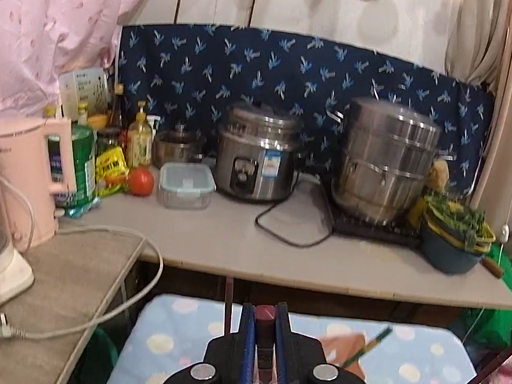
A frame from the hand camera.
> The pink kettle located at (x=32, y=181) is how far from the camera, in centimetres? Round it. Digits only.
47
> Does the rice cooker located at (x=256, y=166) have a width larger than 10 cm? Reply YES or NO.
YES.
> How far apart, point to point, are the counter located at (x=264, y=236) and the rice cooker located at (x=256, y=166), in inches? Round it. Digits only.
8
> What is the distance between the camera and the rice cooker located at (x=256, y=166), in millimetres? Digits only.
835
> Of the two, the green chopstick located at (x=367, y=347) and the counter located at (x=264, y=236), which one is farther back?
counter
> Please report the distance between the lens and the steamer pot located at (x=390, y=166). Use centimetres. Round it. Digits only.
73
